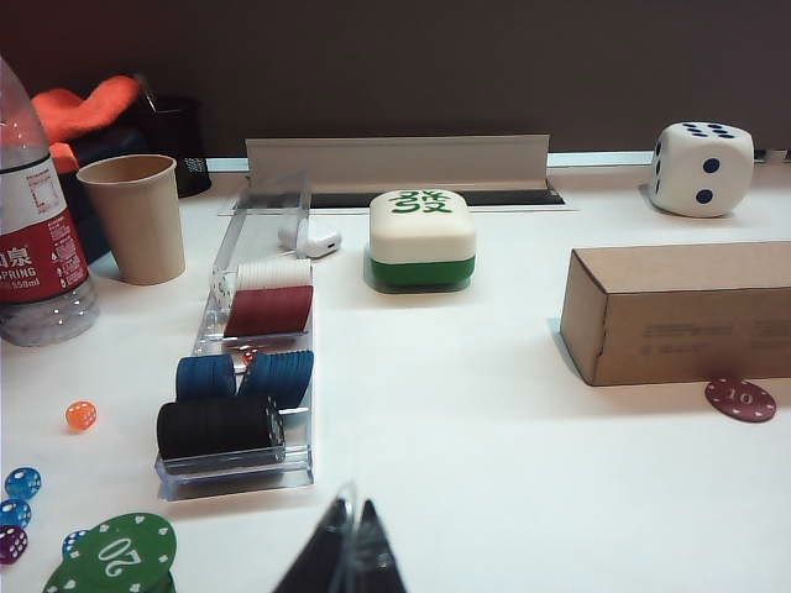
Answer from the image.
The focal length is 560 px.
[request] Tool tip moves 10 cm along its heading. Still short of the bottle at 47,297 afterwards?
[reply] Yes
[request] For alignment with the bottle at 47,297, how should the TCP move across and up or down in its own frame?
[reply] 23.8 cm to the left, 10.7 cm down
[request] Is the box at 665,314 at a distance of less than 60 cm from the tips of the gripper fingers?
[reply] Yes
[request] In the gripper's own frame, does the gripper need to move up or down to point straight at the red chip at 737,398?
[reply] Down
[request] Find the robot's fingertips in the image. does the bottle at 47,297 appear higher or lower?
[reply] Higher
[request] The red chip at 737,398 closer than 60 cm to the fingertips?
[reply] Yes
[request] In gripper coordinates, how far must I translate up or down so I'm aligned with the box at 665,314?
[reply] 9.1 cm down
